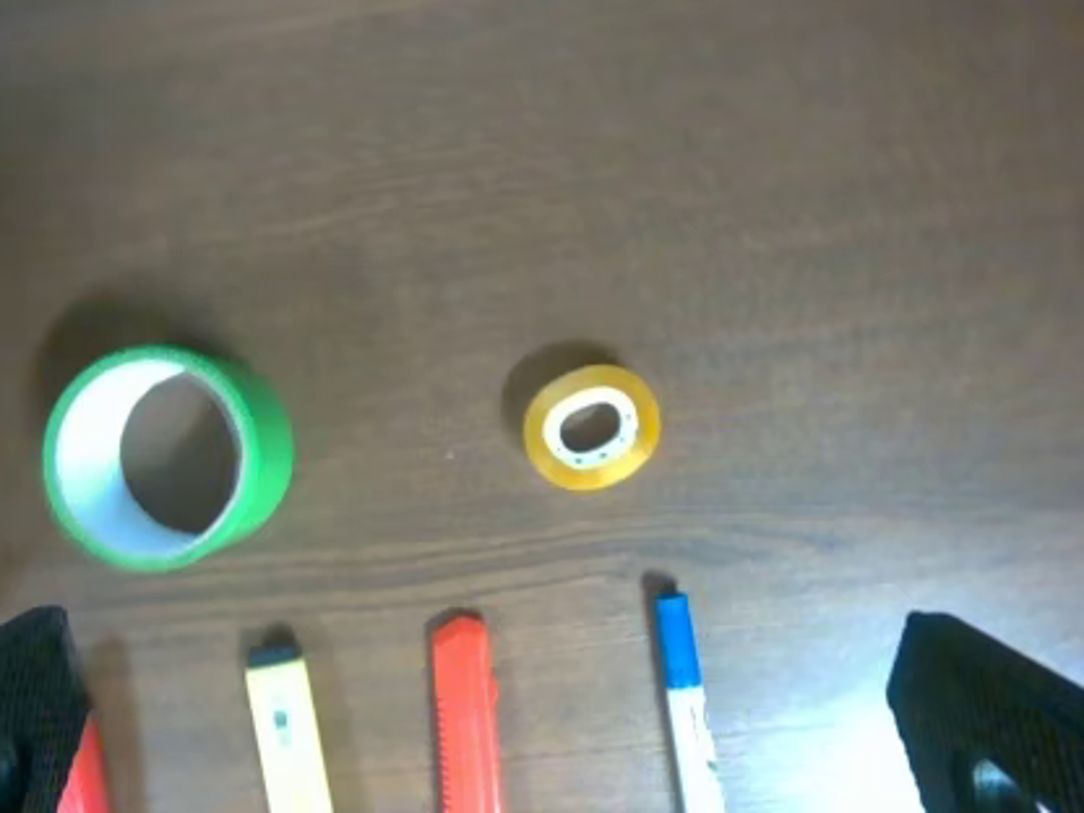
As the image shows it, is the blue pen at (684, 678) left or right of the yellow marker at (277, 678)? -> right
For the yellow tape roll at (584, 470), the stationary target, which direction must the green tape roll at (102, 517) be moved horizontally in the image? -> right
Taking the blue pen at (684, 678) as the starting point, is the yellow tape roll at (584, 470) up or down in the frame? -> up
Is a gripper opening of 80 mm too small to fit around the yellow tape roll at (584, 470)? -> No.
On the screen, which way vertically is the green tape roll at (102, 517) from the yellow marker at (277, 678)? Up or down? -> up
